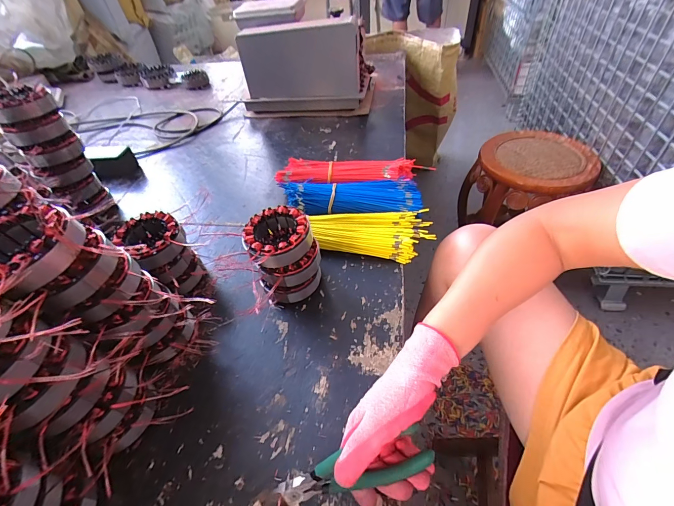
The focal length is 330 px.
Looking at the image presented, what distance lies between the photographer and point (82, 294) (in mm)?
314

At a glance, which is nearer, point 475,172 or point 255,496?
point 255,496

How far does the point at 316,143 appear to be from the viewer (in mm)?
788

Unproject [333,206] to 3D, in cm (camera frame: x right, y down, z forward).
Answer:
(-0.6, -8.2, 57.5)

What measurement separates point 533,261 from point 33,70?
1.704 metres

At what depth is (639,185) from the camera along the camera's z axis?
27.1cm

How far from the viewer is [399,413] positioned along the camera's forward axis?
26.9 cm

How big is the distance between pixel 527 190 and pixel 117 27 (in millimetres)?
1980

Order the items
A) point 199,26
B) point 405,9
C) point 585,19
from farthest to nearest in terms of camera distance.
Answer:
1. point 199,26
2. point 405,9
3. point 585,19

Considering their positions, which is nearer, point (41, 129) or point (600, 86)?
point (41, 129)

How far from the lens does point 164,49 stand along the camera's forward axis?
193.0 centimetres

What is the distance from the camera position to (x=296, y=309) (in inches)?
18.64

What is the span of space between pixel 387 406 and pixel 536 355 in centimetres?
29.5

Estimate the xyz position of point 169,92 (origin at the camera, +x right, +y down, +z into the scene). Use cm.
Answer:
(-55.4, -53.1, 109.1)

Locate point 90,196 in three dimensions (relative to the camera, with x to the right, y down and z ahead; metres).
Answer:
(-0.465, -0.107, 0.621)

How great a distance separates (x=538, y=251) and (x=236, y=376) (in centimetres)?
37.3

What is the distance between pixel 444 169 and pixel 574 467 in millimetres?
1430

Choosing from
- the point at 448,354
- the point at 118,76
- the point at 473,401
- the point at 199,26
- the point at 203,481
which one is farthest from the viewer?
the point at 199,26

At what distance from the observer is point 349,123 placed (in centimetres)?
84.3

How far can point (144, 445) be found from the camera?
371 millimetres

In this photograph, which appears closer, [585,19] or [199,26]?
[585,19]

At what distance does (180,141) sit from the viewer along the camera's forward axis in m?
0.847

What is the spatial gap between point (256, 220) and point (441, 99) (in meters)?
1.072
